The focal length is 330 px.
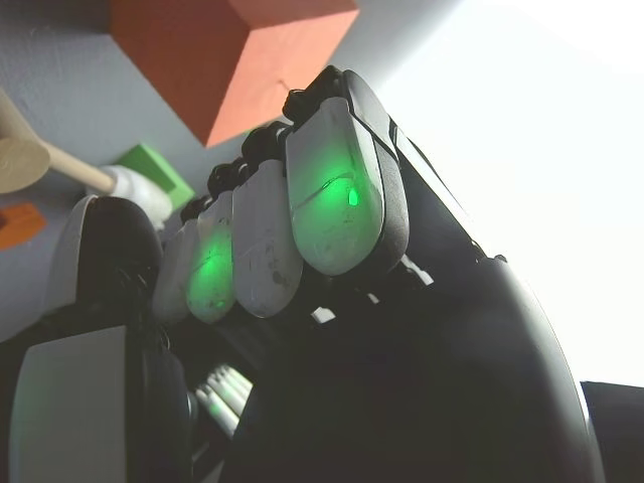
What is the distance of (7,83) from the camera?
0.206 metres

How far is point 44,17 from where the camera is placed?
19.0 cm

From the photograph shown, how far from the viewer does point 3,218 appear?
0.299 metres
